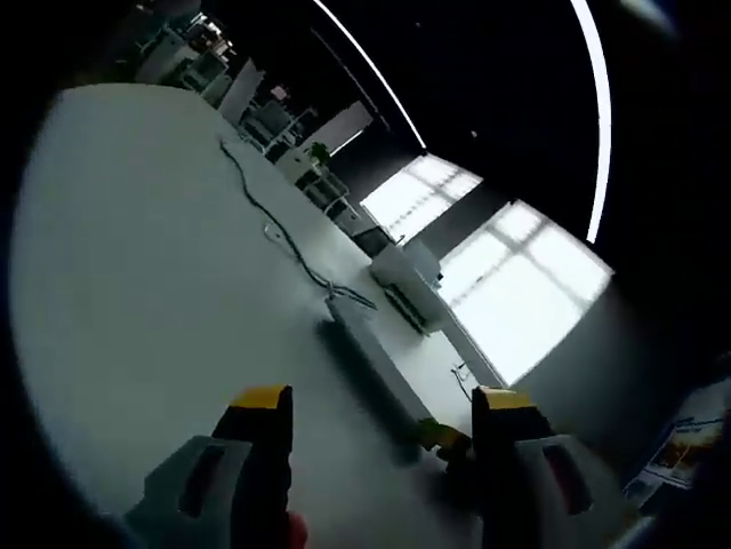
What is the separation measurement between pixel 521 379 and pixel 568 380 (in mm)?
519

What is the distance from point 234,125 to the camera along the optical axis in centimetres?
100.3

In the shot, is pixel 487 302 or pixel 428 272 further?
pixel 487 302

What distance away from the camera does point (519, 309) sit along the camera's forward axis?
225.1cm

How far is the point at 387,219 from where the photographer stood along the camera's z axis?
154.94 inches

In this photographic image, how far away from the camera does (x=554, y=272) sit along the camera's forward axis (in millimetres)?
2164

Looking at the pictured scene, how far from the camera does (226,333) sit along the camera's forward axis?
161 millimetres

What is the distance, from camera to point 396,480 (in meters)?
0.185

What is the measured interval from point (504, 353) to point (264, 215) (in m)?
2.471

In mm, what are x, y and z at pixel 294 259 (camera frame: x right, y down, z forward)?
(-145, -31, 390)

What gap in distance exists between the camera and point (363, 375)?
315mm

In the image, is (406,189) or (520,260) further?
(406,189)

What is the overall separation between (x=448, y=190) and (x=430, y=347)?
128.23 inches

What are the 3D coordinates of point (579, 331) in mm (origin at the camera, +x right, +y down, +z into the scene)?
(2034, 547, 1753)

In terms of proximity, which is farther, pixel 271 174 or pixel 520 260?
pixel 520 260

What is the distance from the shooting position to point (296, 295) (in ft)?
1.033

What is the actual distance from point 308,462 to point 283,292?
208 millimetres

